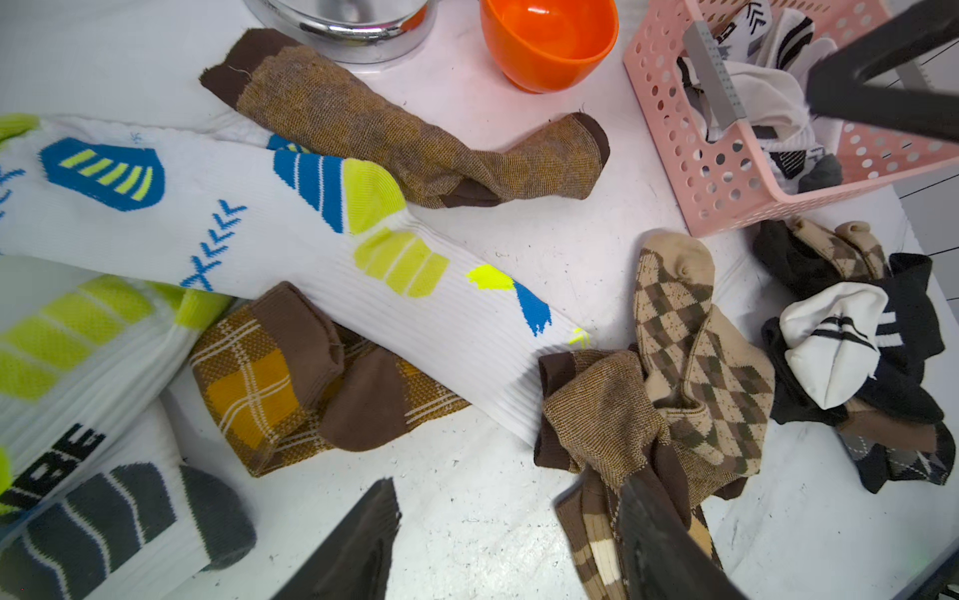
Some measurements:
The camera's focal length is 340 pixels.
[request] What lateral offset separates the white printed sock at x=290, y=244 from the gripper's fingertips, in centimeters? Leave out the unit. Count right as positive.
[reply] -11.7
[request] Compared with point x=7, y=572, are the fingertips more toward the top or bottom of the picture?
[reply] top
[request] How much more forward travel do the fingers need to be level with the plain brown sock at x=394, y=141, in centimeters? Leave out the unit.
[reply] 16.9
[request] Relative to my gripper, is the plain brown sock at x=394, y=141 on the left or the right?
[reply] left
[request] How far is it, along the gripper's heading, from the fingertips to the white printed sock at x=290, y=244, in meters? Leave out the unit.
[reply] 0.123
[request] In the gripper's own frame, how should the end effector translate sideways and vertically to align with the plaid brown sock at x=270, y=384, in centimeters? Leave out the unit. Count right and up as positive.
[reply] -11.4, -2.4
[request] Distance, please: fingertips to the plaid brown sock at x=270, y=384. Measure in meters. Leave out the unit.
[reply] 0.137
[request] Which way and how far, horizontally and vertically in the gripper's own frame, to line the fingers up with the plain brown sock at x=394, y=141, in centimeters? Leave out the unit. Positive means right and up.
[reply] -6.3, 7.6
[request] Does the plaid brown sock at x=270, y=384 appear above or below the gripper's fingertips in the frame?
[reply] above
